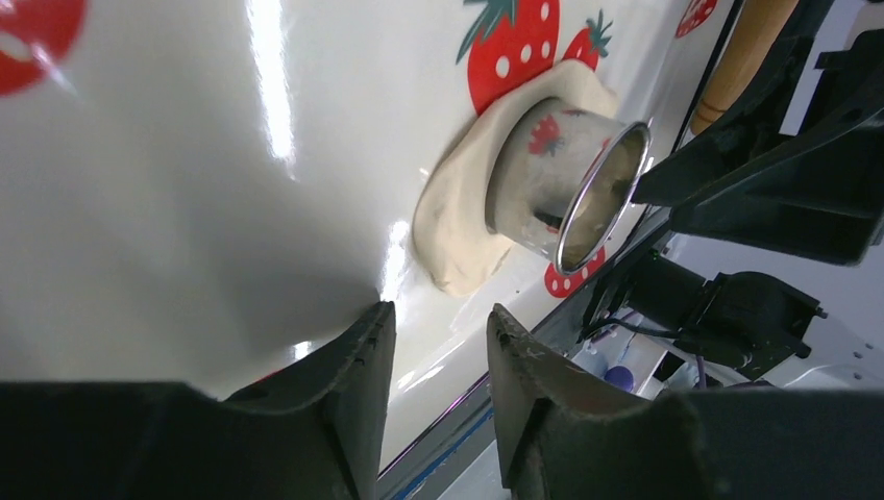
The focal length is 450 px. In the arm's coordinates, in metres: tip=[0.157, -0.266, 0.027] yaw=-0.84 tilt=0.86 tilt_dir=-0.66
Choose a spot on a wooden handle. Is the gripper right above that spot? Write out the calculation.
Wooden handle: at (753, 28)
Spot straight below the gripper: (407, 290)
Offset right in the image ≈ 0.310 m
Offset up in the image ≈ 0.027 m
Image right, in the arm's axes = (cos(yaw), sin(yaw)) = (cos(-0.84), sin(-0.84)) = (0.667, -0.745)
Image up, in the arm's axes = (-sin(yaw), cos(yaw)) = (0.745, 0.667)
Move = offset right × image right + offset up × image up = 0.310 × (0.667, -0.745) + 0.027 × (0.745, 0.667) = (0.227, -0.213) m
New position = tip + move = (0.157, -0.266) + (0.227, -0.213) = (0.384, -0.479) m
Length of the move = √(0.227² + (-0.213)²) = 0.311 m
Lined up (within 0.02 m)? 0.311 ≥ 0.02, so no
